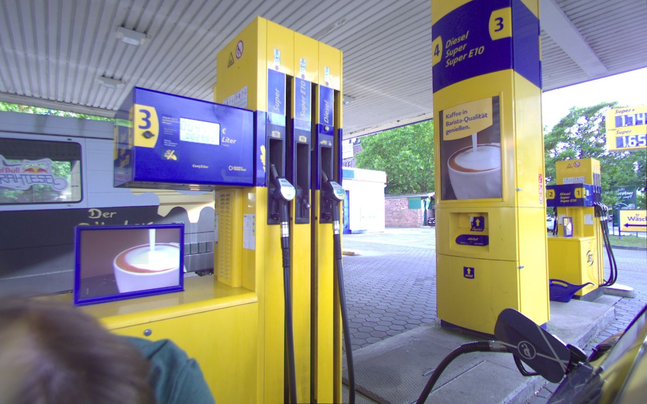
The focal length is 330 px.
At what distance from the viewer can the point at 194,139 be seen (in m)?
1.27

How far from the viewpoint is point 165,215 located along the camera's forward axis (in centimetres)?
497

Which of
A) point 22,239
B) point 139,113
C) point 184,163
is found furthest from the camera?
point 22,239

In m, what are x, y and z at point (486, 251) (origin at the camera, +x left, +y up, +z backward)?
(-6.54, -2.03, -13.05)

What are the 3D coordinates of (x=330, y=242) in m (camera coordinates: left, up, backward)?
(-0.38, -1.40, -10.93)

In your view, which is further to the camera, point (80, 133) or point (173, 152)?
point (80, 133)

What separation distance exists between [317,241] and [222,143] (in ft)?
30.9

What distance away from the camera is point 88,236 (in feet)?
14.4

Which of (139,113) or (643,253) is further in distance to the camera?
(643,253)

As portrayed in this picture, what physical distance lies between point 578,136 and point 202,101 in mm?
31885

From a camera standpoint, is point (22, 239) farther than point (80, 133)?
No

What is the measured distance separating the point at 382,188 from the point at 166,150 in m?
24.9

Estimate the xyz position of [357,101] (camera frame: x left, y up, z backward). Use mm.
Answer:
(-208, 503, -1803)

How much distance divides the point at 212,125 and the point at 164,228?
415 centimetres

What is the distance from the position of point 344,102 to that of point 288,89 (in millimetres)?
399

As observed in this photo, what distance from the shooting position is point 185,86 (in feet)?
3.75

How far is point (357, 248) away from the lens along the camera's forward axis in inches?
537

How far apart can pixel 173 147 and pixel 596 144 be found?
1108 inches

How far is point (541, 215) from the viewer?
3.62 m

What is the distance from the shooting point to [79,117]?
4510 mm

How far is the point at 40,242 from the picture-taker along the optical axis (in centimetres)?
407

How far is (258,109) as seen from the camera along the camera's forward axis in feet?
4.63

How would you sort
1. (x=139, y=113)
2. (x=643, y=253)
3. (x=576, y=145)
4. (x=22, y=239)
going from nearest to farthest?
(x=139, y=113)
(x=22, y=239)
(x=643, y=253)
(x=576, y=145)
